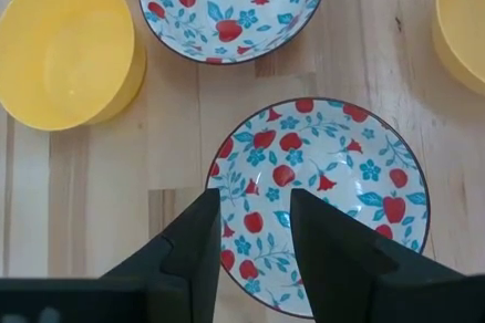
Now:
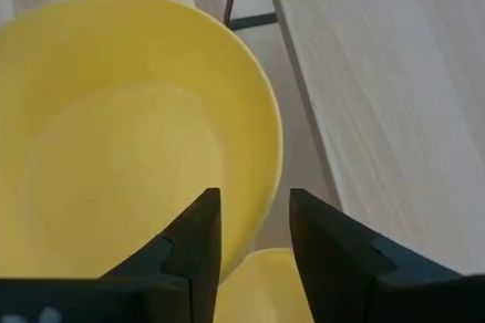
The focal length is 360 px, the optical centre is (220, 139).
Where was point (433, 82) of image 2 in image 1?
out of view
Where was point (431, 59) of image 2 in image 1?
out of view
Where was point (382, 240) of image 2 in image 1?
on the gripper
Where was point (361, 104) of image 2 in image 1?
out of view
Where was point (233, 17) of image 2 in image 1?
out of view
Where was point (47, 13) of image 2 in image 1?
out of view
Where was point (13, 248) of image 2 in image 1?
out of view
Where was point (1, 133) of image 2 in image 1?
out of view
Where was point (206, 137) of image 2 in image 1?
out of view
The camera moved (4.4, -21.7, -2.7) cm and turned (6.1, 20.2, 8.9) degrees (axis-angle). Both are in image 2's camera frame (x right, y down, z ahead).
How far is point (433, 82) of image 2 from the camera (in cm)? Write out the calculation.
Match in image 1: out of view, so can't triangulate
Estimated depth: about 21.0 cm
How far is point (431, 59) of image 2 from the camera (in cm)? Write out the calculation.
Match in image 1: out of view, so can't triangulate
Estimated depth: about 21.4 cm
